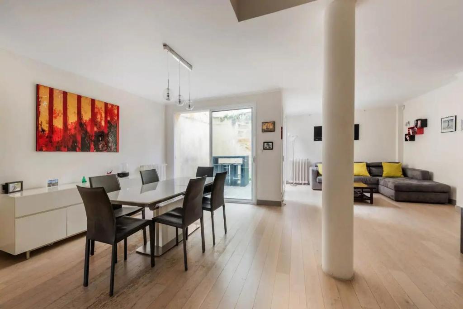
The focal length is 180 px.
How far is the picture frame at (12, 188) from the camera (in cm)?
233.6
